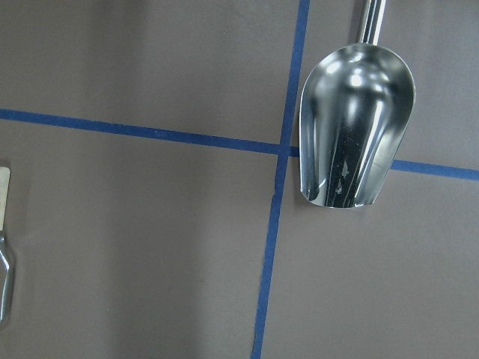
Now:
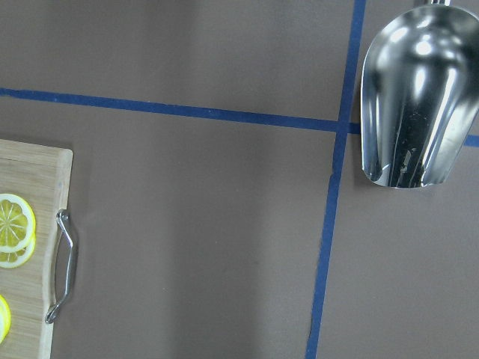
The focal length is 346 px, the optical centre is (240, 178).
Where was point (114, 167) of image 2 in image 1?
[55, 186]
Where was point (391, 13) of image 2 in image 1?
[327, 46]
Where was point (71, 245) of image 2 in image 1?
[7, 268]
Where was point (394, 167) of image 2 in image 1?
[330, 189]
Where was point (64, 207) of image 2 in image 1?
[0, 228]
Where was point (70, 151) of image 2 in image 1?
[7, 169]
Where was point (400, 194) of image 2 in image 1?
[335, 214]
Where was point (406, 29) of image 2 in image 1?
[341, 63]
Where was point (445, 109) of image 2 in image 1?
[374, 136]
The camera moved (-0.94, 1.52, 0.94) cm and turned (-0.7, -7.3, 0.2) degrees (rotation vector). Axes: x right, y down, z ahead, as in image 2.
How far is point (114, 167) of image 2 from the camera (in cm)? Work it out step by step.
Match in image 1: (55, 186)
Lens distortion: small
Without the rotation = (55, 186) rotated by (0.7, 7.3, -0.2) degrees = (108, 182)
Disparity in y = 182 - 167 = 15 px
Pixels from centre = 182 - 178 = 4 px
Depth = (focal length × move down - pixels from centre × move ahead) / disparity = (346 × 1.52 - 4 × 0.94) / 15 = (525.92 - 3.76) / 15 = 522.16 / 15 = 34.8 cm
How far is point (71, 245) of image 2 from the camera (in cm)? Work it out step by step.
Match in image 1: (7, 268)
Lens distortion: small
Without the rotation = (7, 268) rotated by (0.7, 7.3, -0.2) degrees = (67, 258)
Disparity in y = 258 - 245 = 13 px
Pixels from centre = 258 - 178 = 80 px
Depth = (focal length × move down - pixels from centre × move ahead) / disparity = (346 × 1.52 - 80 × 0.94) / 13 = (525.92 - 75.2) / 13 = 450.72 / 13 = 34.7 cm
